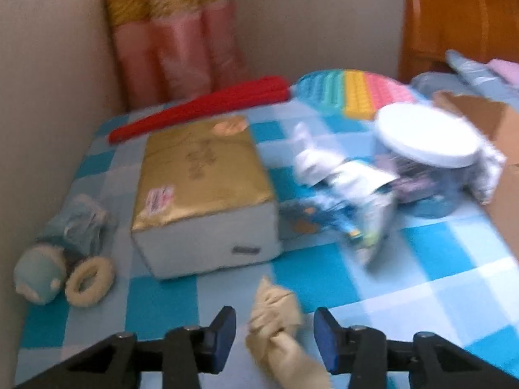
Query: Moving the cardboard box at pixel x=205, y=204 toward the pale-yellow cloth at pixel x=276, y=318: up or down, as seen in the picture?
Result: down
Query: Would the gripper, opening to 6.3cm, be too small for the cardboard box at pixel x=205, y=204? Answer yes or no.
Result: yes
